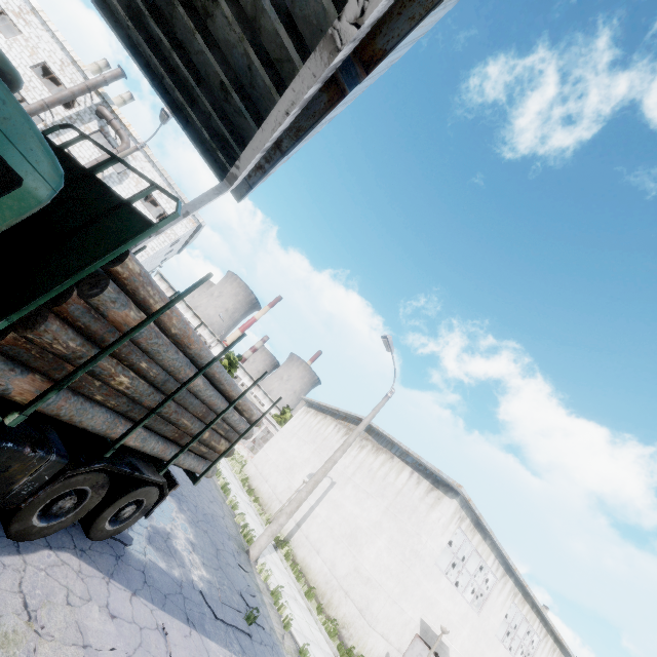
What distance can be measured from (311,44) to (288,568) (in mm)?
19027

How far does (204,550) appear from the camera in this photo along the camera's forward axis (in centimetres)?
966

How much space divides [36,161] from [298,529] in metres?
21.2

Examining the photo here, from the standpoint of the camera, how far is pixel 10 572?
13.9 feet

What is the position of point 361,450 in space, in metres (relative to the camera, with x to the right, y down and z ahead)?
(2.17, 7.92, 21.39)

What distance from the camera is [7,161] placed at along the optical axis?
97.3 inches

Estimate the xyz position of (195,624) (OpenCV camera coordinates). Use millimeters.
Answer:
(-2654, 5913, 6559)

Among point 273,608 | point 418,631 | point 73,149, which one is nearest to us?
point 273,608

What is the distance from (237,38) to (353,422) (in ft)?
71.6

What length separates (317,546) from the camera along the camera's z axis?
17609 mm

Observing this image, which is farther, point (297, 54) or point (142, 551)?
point (142, 551)

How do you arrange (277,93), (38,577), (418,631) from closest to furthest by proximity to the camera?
(38,577) → (277,93) → (418,631)

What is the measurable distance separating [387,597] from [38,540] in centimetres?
1387

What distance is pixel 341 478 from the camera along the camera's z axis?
2044cm

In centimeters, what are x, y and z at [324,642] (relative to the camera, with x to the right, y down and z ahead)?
(-13, 1150, 1205)

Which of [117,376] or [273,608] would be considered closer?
[117,376]

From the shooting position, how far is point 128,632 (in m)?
5.04

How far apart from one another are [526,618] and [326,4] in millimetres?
29397

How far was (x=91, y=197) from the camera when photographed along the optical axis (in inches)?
148

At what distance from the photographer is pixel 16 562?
4.43m

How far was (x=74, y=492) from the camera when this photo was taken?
17.1 ft

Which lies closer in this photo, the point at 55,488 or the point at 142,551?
the point at 55,488

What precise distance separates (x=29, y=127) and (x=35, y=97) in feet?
93.7
